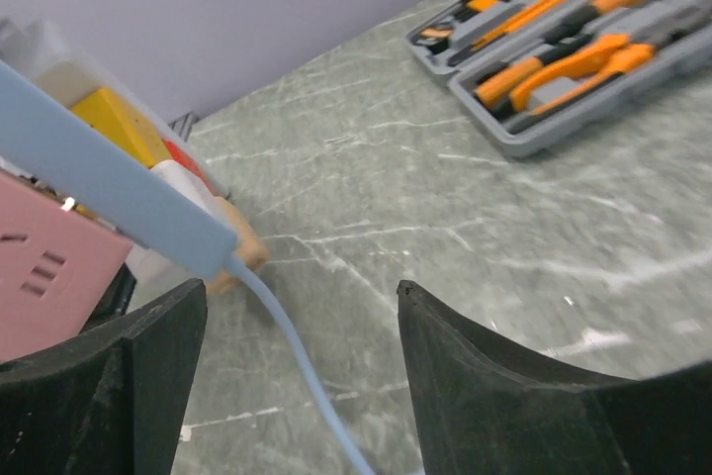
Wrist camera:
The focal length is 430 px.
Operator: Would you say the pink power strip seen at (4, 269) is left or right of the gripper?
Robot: Left.
